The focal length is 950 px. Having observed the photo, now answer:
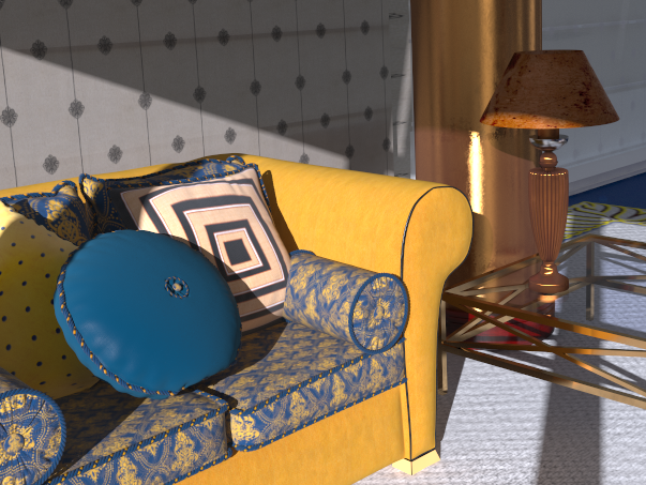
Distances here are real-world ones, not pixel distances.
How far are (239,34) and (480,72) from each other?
5.74ft

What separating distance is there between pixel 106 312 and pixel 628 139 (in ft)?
19.6

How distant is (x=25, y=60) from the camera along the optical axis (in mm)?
4023

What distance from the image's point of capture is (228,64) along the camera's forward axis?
4742 mm

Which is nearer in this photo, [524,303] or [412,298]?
[412,298]

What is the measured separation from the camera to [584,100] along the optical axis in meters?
2.84

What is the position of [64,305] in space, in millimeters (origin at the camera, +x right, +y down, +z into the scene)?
(-567, 138, 2143)

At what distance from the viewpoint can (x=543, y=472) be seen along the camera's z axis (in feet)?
8.85

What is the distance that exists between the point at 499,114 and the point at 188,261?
114cm

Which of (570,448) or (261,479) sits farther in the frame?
(570,448)

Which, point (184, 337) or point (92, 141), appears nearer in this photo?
point (184, 337)

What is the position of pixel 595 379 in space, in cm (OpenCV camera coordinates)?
(95, 48, 331)

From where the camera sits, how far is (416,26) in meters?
3.51

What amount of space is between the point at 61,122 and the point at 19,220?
77.3 inches

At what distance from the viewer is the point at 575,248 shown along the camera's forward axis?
1169cm

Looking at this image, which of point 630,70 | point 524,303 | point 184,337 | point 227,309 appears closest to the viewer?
point 184,337

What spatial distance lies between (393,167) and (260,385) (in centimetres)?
345

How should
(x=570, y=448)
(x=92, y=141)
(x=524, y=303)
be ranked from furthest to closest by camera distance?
(x=524, y=303) > (x=92, y=141) > (x=570, y=448)

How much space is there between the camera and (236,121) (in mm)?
4832

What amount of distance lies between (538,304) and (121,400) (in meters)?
9.23

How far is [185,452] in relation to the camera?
218 centimetres

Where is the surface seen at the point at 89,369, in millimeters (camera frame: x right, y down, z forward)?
(-565, 308, 2365)

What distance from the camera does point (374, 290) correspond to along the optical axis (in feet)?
8.13
